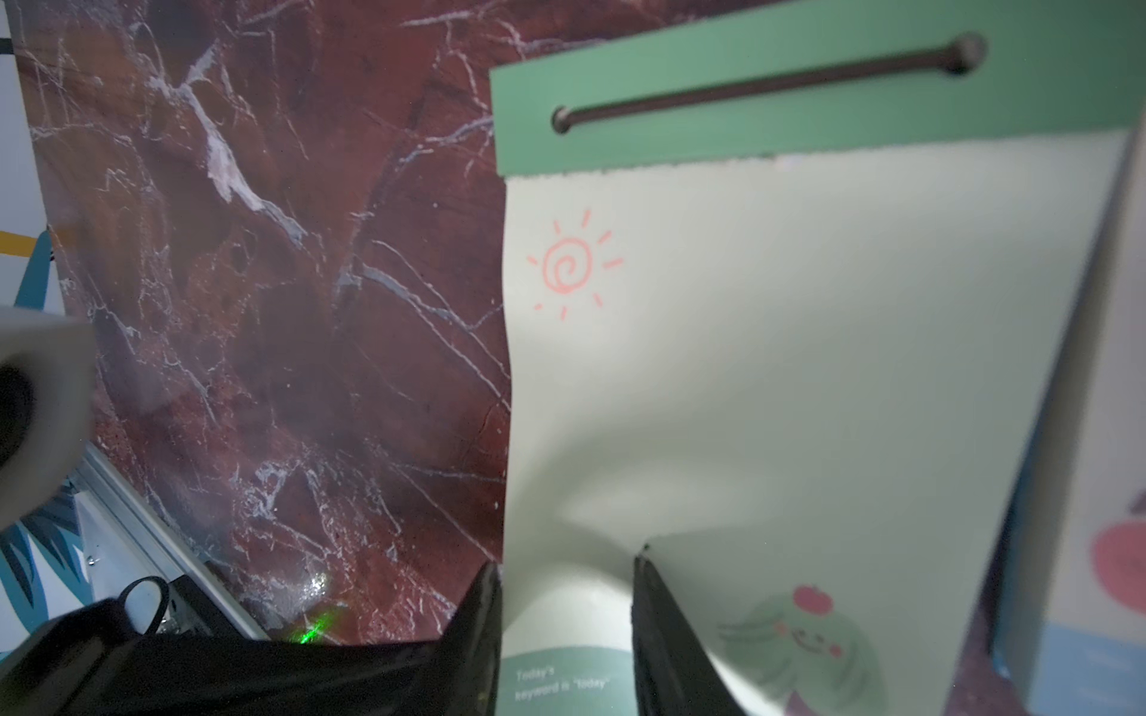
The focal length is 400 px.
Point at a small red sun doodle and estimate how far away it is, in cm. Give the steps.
Position in the image: (567, 264)
Edge pixels: (554, 219), (602, 306)
Size in the image = √((602 - 554)² + (306 - 219)²) = 99 px
Physical size ≈ 2.1 cm
Distance = focal length × physical size / size in the image = 400 × 2.1 / 99 = 8.5 cm
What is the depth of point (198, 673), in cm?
8.7
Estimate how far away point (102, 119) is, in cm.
20.3
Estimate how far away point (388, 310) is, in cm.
13.7
